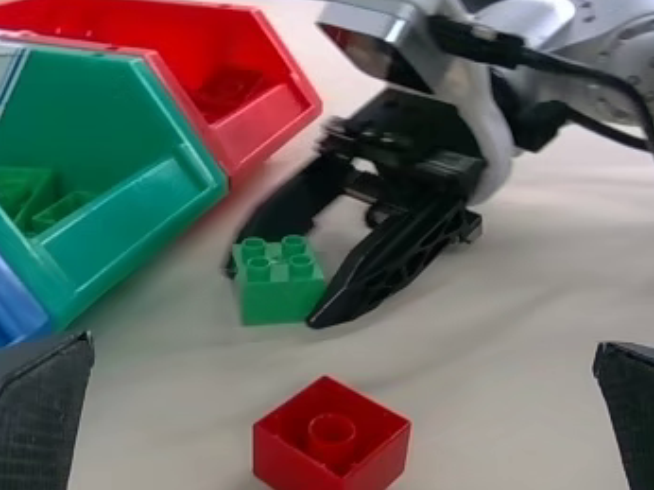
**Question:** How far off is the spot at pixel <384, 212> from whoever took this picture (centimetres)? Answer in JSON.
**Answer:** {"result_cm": 32.6}

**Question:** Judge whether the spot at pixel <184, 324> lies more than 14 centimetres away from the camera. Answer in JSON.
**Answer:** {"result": true}

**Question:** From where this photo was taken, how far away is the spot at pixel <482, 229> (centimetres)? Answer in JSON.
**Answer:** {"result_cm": 35.9}

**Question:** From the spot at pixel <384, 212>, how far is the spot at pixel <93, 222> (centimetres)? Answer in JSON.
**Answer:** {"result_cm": 12.6}

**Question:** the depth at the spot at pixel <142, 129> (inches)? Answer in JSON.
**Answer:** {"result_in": 12.8}

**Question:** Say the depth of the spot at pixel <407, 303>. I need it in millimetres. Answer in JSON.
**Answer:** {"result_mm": 301}

